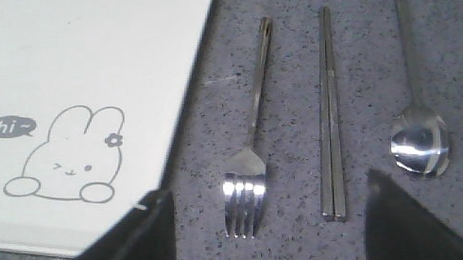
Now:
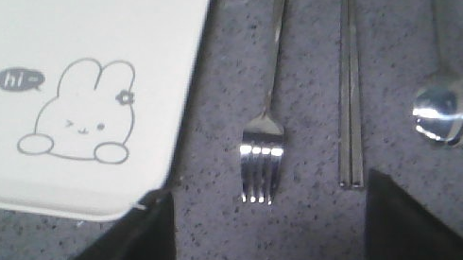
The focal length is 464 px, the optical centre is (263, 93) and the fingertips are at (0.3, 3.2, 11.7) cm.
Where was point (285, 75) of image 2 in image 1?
[267, 116]
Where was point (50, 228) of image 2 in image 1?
out of view
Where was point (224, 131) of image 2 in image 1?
[208, 169]
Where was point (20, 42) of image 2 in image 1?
[14, 93]
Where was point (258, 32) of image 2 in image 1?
[242, 79]
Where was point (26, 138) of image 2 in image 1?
[13, 181]
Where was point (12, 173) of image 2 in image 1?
out of view
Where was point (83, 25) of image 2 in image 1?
[77, 76]
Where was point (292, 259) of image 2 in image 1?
out of view
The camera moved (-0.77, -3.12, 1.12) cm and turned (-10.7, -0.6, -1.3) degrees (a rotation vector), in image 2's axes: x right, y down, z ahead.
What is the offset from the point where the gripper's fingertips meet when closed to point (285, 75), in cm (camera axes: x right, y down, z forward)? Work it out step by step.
Same point in image 1: (267, 116)
Lens distortion: small
With the camera's turn undone = (267, 116) rotated by (10.7, 0.6, 1.3) degrees = (272, 29)
Parallax in y = 29 - 75 = -46 px
Pixels from centre = 29 - 93 = -64 px
Depth = (focal length * move down - pixels from centre * move ahead) / parallax = (464 * (-3.12) - (-64) * 1.12) / (-46) = (-1447.68 - (-71.68)) / (-46) = -1376 / (-46) = 29.9 cm
Right of the camera = (x - centre x) * depth / focal length = (285 - 263) * 29.9 / 464 = 1.4 cm
Down from the camera = (y - centre y) * depth / focal length = (75 - 93) * 29.9 / 464 = -1.2 cm
Offset = (right, down, depth) - fingertips = (1.4, -1.2, 29.9) - (0.3, 3.2, 11.7) = (1.1, -4.4, 18.2) cm
Between the fingers? no
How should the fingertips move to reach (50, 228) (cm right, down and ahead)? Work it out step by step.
Same point in image 1: out of view, so can't triangulate
Depth ~ 25.9 cm
Right of the camera ~ -11.7 cm
Down from the camera ~ 7.5 cm
Offset = (right, down, depth) - fingertips = (-11.7, 7.5, 25.9) - (0.3, 3.2, 11.7) = (-12.0, 4.3, 14.2) cm
Between the fingers? no
